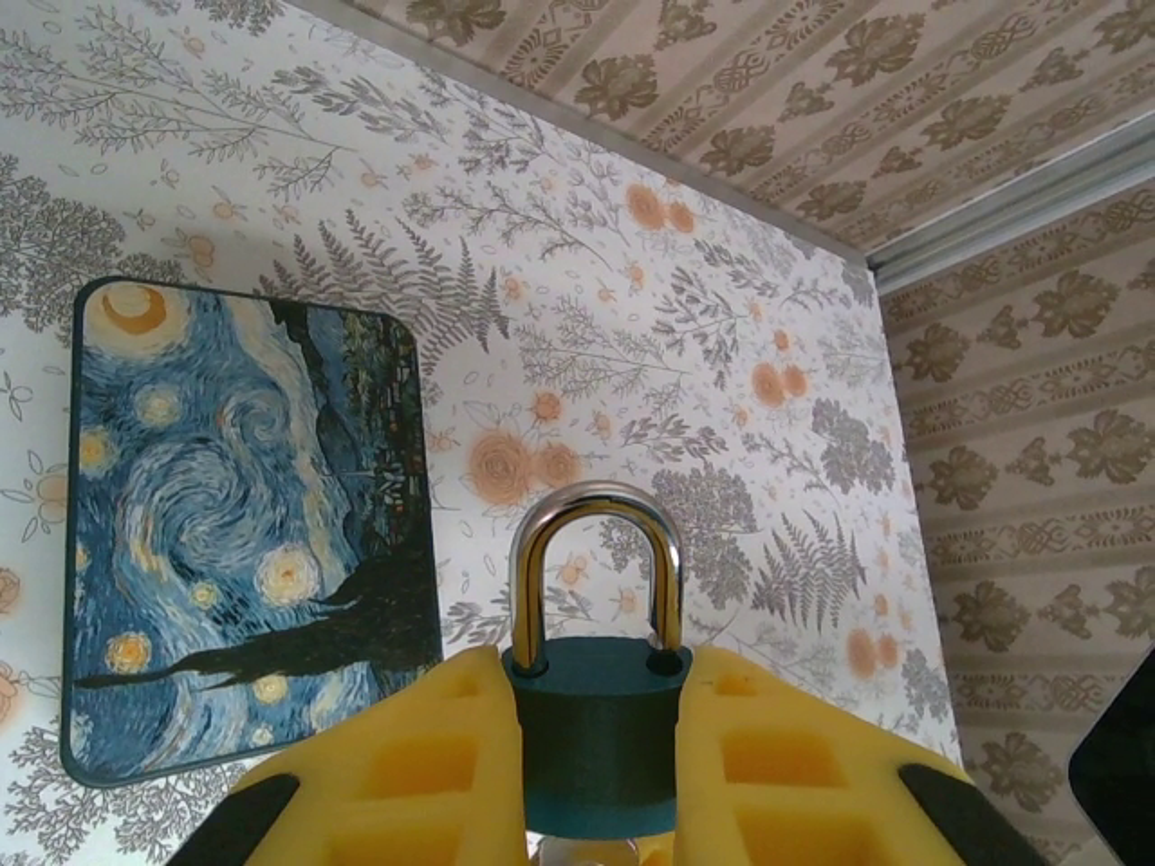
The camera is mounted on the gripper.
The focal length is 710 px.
[INFO] the starry-night box @ (235, 524) span across (centimetres): 12.9
[INFO] point-to-point distance the teal padlock @ (598, 731)–the starry-night box @ (235, 524) (centimetres): 21.9
[INFO] the starry-night box @ (235, 524) camera distance (centimetres): 26.0
